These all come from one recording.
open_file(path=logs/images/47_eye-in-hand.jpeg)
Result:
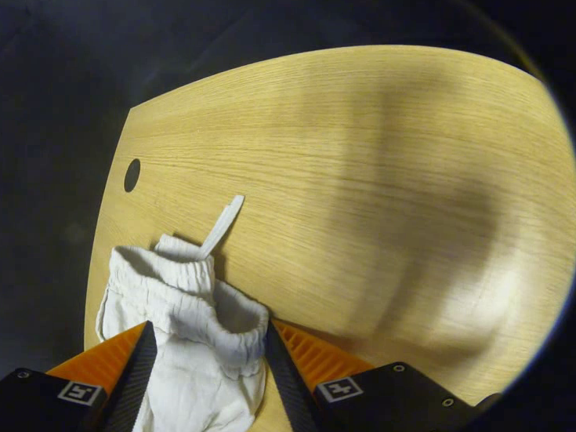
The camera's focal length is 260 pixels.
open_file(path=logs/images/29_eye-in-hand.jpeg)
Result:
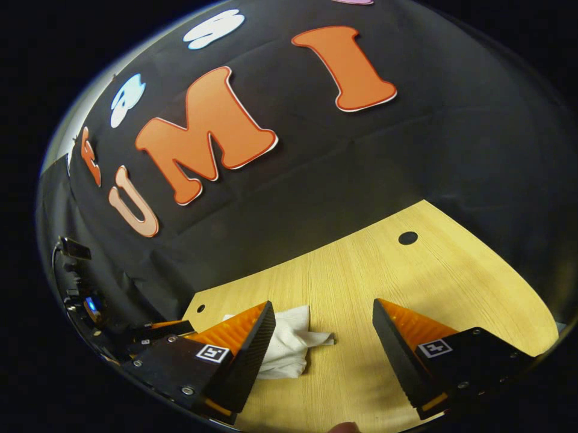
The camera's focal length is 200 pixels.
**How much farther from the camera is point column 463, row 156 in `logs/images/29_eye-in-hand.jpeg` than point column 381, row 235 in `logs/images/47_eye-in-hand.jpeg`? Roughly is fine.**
29 centimetres

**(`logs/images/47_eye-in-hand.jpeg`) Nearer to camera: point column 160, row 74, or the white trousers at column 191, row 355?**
the white trousers at column 191, row 355

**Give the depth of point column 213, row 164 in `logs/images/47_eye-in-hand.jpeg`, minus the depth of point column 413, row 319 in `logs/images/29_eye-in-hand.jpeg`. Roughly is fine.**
11 centimetres

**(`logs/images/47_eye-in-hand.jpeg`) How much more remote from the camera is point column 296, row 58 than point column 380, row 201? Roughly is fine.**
4 centimetres

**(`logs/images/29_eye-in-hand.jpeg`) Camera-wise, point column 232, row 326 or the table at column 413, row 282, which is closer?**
point column 232, row 326

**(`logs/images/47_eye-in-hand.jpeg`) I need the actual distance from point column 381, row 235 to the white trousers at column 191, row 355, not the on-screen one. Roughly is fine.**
14 centimetres

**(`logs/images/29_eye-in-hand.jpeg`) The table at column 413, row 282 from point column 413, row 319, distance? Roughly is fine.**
29 centimetres

